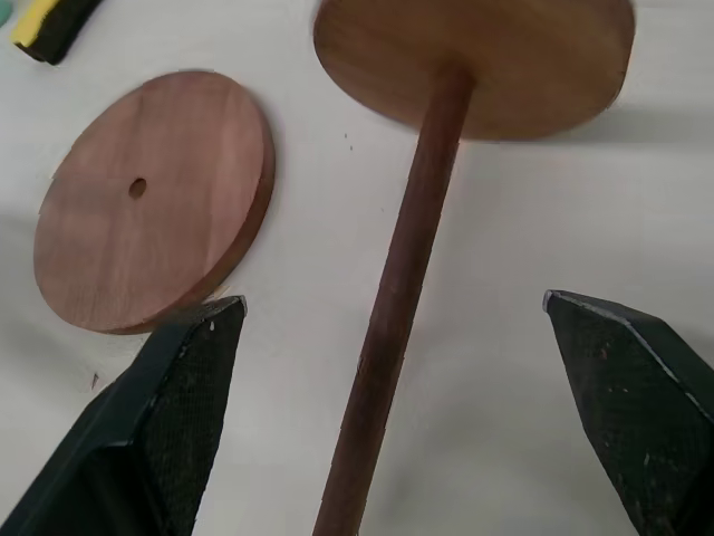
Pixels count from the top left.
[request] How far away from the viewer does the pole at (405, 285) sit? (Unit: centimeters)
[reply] Around 11.6 cm.
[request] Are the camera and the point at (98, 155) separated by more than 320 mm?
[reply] No
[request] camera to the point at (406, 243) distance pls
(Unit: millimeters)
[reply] Looks like 118 mm.
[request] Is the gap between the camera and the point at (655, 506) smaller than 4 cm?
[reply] No
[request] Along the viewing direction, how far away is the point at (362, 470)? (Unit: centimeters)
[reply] Estimated at 10.7 cm.
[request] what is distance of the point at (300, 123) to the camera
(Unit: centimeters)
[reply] The depth is 21.4 cm.
